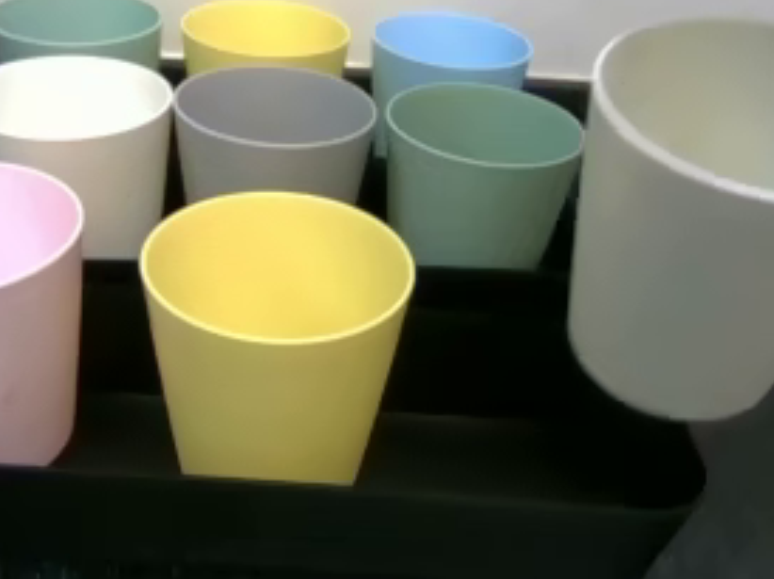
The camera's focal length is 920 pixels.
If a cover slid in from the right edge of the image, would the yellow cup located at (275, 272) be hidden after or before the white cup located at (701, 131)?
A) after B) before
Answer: A)
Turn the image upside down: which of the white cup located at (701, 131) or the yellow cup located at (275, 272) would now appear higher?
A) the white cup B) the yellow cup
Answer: B)
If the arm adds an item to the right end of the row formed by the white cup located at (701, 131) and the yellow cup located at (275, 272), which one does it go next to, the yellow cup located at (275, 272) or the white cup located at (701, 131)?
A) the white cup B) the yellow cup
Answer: A)
